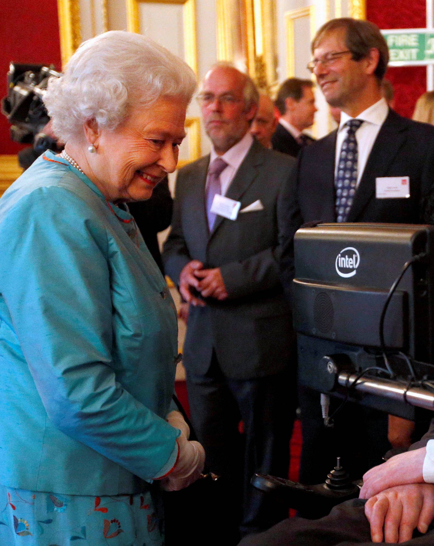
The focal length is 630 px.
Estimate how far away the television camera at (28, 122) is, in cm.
224.6
